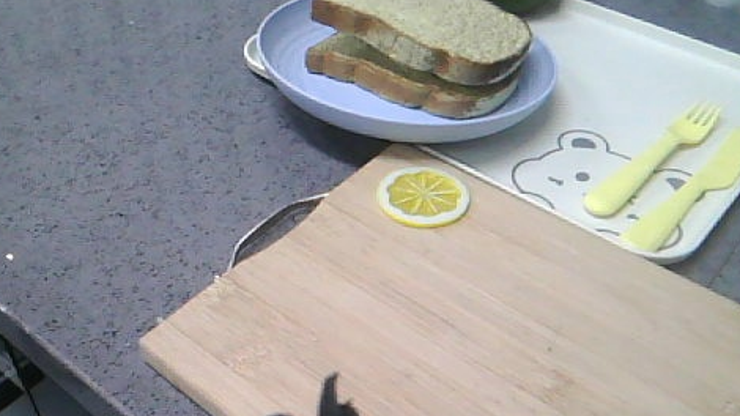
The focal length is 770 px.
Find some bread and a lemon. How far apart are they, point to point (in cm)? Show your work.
Bread: pixel (438, 29), depth ≈ 54.8 cm
Lemon: pixel (421, 197), depth ≈ 49.4 cm
Offset in the image plane ≈ 12.4 cm
Depth offset = 54.8 - 49.4 = 5.4 cm
Straight-line distance = sqrt(offset in the image plane^2 + depth offset^2) = sqrt(12.4^2 + 5.4^2) = 13.5 cm
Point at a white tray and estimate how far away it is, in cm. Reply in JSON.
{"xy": [630, 73], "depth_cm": 62.3}
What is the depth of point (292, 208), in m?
0.511
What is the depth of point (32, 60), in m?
0.648
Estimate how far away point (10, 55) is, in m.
0.655
